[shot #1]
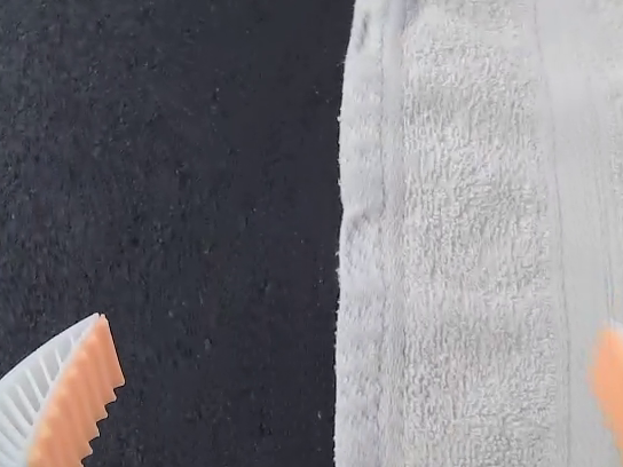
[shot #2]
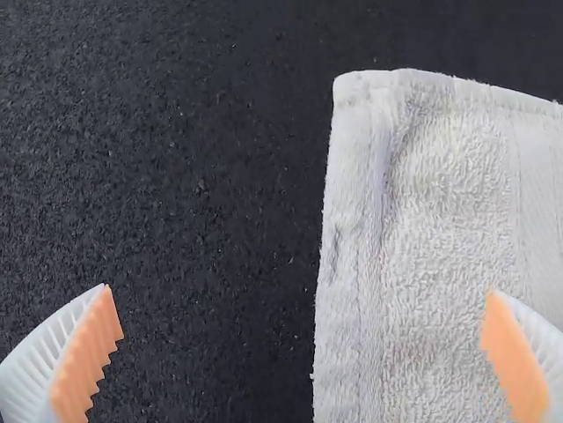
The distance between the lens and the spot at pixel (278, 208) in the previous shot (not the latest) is 7.6 inches.
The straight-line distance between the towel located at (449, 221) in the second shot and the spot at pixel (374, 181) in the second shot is 1.1 inches.
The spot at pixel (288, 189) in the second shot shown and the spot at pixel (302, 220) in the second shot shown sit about 0.4 inches from each other.
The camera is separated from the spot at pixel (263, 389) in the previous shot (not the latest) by 7.0 inches.
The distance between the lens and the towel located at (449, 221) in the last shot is 5.7 inches.
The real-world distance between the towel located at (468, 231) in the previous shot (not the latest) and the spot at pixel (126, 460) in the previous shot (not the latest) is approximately 5.0 inches.
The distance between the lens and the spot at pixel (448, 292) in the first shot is 7.1 inches.
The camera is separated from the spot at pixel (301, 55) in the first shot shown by 8.3 inches.
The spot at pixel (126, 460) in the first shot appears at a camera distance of 6.8 inches.
